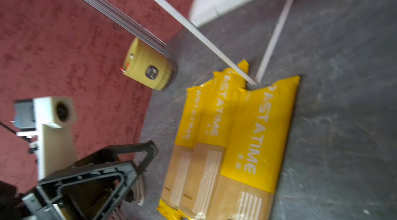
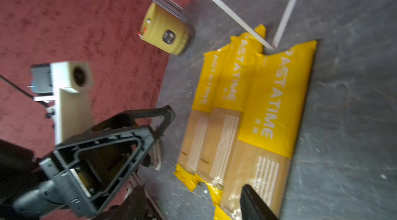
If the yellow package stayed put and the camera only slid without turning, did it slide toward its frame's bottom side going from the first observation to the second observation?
Yes

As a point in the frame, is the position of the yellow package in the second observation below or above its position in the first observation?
Above

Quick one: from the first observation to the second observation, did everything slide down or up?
Up

